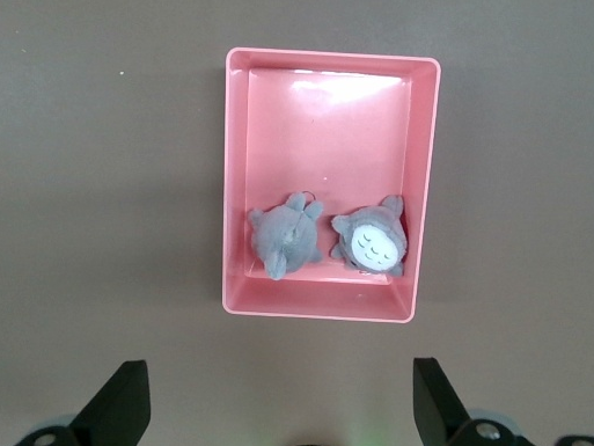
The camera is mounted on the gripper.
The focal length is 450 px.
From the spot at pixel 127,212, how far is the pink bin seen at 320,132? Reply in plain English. A string stretched from the spot at pixel 127,212 to the pink bin seen at 320,132 would measure 0.296 m.
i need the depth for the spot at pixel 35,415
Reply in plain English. The scene depth at the spot at pixel 35,415 is 0.739 m.
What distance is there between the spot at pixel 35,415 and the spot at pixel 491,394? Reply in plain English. The estimated distance from the spot at pixel 491,394 to the spot at pixel 35,415 is 0.724 m.
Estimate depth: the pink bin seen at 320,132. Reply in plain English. The picture puts the pink bin seen at 320,132 at a depth of 0.604 m.
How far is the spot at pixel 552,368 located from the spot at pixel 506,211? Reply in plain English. In the real scene, the spot at pixel 552,368 and the spot at pixel 506,211 are separated by 0.265 m, point to point.
